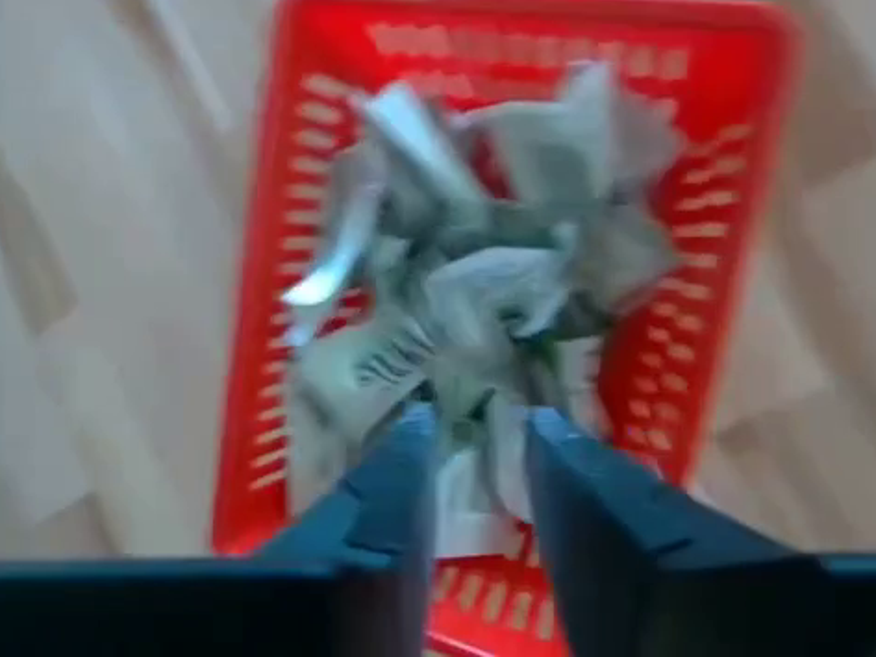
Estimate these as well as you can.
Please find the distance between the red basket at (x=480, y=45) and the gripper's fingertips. 9.1 centimetres.
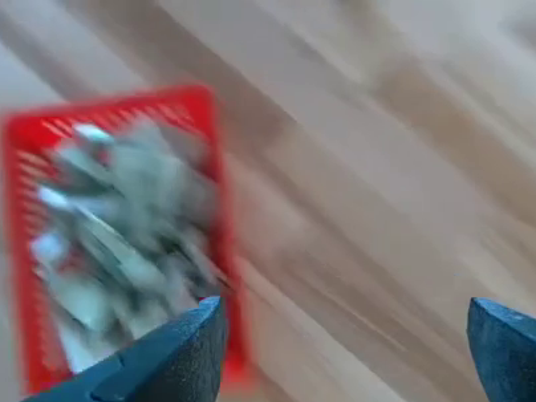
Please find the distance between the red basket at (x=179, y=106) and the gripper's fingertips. 17.8 centimetres.
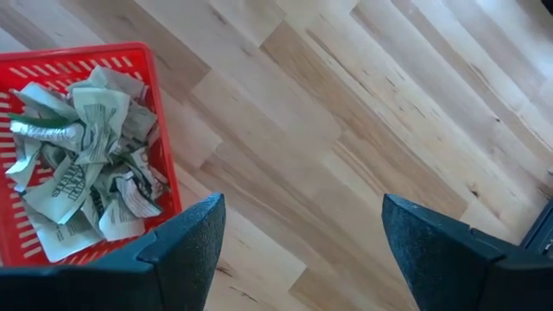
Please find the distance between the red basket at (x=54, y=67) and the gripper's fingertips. 20.4 centimetres.
